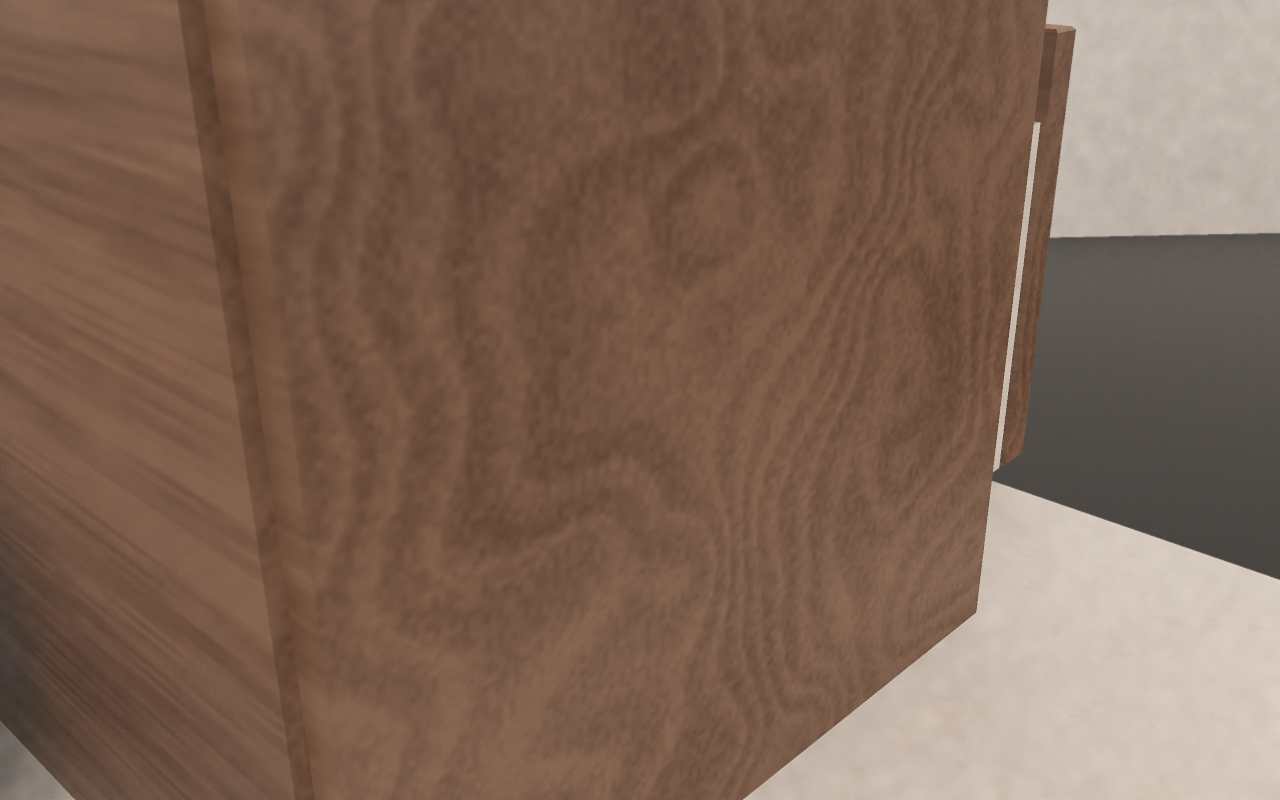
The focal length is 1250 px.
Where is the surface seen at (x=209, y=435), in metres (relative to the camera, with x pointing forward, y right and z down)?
(0.190, -0.065, 0.005)

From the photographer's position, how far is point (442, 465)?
0.660 ft

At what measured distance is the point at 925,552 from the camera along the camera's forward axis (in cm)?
34.0

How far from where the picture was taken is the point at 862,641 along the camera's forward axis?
0.327m

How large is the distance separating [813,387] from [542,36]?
0.369 feet

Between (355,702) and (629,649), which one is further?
(629,649)

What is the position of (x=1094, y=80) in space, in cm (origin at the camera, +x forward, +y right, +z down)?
(370.1, 134.1, -94.3)

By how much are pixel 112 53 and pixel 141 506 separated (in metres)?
0.080

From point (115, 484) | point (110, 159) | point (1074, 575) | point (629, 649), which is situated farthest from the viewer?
point (1074, 575)

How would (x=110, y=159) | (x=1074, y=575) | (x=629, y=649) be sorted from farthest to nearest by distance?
1. (x=1074, y=575)
2. (x=629, y=649)
3. (x=110, y=159)

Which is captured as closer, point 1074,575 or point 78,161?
point 78,161

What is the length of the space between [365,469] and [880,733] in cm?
18.7

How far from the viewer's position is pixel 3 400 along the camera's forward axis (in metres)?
0.252

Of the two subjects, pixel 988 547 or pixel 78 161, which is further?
pixel 988 547

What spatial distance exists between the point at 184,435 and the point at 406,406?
0.036 metres

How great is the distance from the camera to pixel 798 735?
31.5 centimetres

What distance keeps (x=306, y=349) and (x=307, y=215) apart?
19mm

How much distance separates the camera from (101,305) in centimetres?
20.4

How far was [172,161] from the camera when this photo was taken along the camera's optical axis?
0.172 meters

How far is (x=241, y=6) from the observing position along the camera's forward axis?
0.156 metres

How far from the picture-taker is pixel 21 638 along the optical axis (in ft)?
0.968

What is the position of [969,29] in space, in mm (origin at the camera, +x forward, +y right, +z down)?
(283, 74, -84)

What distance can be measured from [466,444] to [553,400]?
1.9 cm
